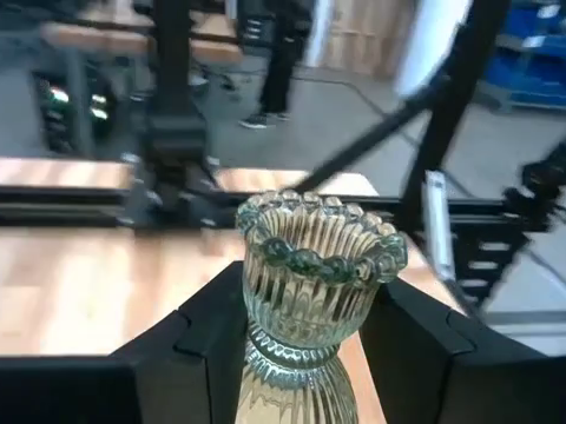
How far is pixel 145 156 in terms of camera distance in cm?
47.8

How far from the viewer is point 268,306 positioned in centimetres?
8.3

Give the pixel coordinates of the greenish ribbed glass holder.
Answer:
(313, 296)

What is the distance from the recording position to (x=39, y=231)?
560 mm

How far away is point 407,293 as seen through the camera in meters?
0.084

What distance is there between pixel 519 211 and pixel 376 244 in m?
0.663

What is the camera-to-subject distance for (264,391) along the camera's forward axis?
0.093 m

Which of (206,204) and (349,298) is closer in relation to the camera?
(349,298)

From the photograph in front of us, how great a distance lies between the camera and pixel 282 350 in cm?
9.0

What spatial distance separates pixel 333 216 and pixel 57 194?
1.939 ft

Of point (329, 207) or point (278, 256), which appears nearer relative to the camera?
point (278, 256)

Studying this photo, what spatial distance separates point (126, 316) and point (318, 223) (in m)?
0.417

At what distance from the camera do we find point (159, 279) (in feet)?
1.680

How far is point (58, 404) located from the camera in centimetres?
3.5

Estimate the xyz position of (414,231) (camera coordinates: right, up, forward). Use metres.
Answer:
(0.200, -0.030, 0.588)

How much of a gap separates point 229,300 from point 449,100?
1.626ft

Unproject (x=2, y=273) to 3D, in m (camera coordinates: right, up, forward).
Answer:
(-0.366, -0.081, 0.482)

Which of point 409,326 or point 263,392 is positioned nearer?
point 409,326
